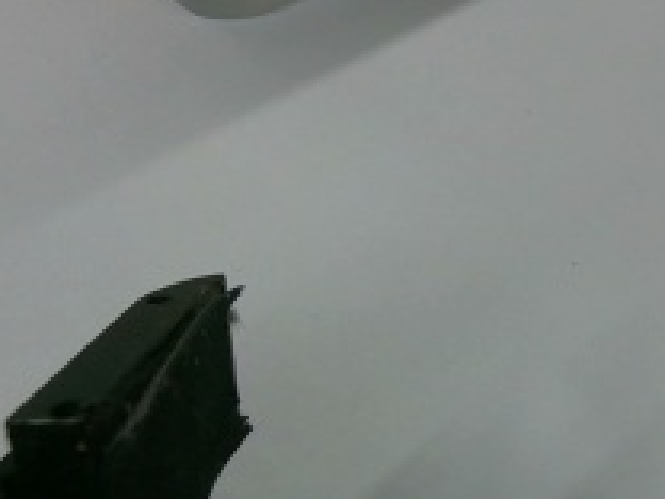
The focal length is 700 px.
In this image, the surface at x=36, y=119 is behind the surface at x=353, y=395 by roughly 8.0 centimeters.
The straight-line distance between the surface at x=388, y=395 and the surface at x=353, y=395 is 0.7 centimeters.
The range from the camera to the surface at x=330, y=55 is 23.4 centimeters.
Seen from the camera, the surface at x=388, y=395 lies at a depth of 14.5 centimeters.
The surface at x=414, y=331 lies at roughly 15.6 centimeters from the camera.
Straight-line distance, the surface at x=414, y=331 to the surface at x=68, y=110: 13.7 centimeters.
